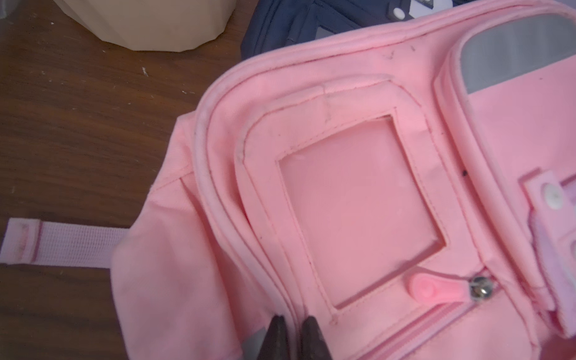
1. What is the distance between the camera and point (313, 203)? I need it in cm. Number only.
10.9
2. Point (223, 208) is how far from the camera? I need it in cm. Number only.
9.3
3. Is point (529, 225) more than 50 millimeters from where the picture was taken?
Yep
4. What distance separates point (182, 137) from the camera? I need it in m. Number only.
0.132
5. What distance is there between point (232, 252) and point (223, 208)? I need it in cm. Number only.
1.9
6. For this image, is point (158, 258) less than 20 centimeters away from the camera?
Yep
